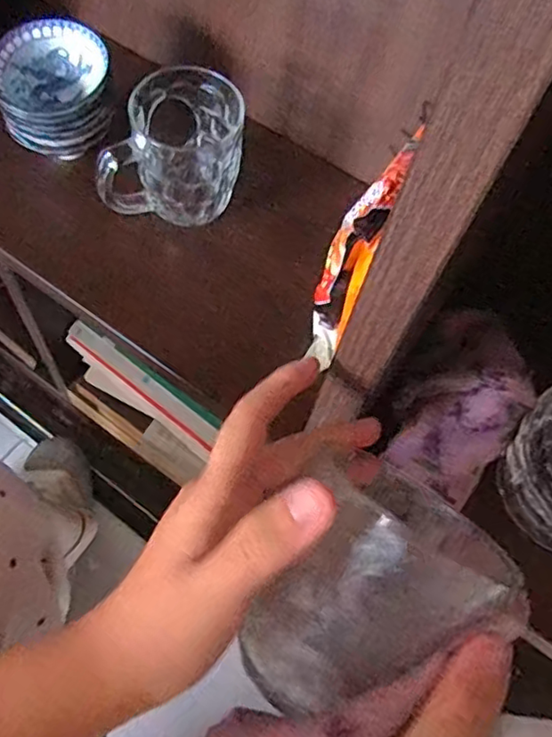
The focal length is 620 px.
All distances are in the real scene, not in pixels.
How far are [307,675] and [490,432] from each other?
7.93 inches

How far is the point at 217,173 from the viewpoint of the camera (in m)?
0.423

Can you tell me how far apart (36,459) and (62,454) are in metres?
0.032

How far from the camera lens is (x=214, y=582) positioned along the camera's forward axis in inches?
7.70

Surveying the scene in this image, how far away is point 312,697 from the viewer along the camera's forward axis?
0.733 feet

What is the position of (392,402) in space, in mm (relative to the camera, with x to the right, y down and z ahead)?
(73, 21, 400)

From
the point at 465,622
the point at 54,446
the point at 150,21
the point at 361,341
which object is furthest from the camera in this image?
the point at 54,446

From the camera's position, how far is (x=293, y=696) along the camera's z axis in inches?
8.87

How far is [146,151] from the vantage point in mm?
410

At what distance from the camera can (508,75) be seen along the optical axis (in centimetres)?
13.7

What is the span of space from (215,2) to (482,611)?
45.6 cm

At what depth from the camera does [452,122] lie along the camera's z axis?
153mm

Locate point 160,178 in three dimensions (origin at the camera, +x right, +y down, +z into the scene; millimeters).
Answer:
(-81, -133, 426)

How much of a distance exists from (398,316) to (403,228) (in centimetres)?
4.0

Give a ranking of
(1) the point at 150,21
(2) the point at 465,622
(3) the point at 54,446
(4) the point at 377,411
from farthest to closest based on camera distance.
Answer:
(3) the point at 54,446
(1) the point at 150,21
(4) the point at 377,411
(2) the point at 465,622

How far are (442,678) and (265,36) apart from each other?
435 millimetres

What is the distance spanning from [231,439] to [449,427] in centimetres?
19.8

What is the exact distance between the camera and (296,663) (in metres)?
0.229

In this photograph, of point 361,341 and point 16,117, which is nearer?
point 361,341

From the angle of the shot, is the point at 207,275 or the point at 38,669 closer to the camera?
the point at 38,669

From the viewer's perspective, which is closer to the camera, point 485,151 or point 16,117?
point 485,151

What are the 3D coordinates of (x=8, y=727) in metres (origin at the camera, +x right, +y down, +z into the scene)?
(-0.091, 0.123, 0.206)

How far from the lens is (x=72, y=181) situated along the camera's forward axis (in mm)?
529
